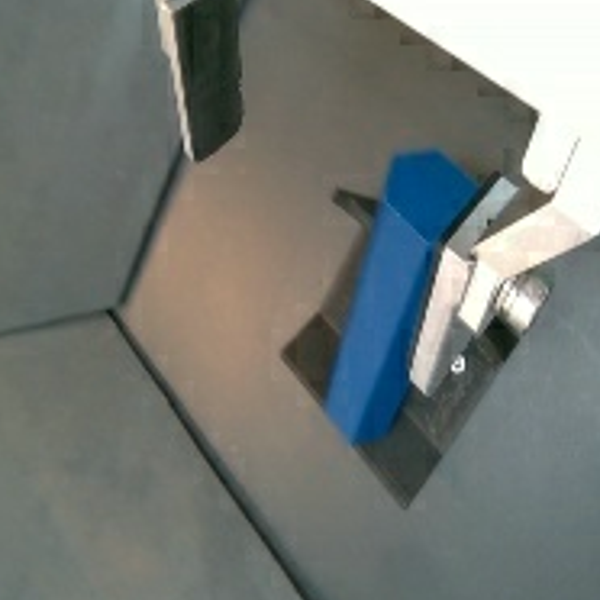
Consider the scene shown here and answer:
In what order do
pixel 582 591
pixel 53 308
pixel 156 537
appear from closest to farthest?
1. pixel 582 591
2. pixel 156 537
3. pixel 53 308

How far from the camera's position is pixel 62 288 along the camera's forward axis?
0.477 m

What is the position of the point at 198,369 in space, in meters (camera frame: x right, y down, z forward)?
(-0.092, 0.047, 0.454)

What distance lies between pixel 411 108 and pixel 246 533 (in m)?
0.284

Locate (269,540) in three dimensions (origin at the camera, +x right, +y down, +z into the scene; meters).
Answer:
(-0.026, 0.155, 0.424)

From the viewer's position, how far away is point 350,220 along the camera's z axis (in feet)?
1.241

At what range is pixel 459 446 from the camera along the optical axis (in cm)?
34.7

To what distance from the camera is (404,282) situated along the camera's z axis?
242mm

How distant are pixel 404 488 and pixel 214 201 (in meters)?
0.238

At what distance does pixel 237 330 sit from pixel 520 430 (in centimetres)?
22.8

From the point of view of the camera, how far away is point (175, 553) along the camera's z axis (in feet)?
1.345

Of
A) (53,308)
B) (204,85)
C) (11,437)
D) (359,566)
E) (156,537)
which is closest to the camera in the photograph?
(204,85)

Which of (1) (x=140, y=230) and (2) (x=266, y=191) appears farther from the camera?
(1) (x=140, y=230)

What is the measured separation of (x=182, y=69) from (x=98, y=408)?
1.211 feet

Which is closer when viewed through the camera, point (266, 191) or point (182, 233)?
point (266, 191)

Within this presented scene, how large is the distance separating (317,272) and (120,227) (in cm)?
19.4

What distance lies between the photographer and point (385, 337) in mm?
269

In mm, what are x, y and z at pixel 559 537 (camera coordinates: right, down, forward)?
(166, 114, 319)

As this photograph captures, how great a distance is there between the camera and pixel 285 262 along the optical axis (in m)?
0.406

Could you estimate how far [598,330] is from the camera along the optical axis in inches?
12.03

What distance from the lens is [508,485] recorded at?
1.091 feet

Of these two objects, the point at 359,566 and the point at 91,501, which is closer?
the point at 359,566

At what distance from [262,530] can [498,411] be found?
21.1 centimetres
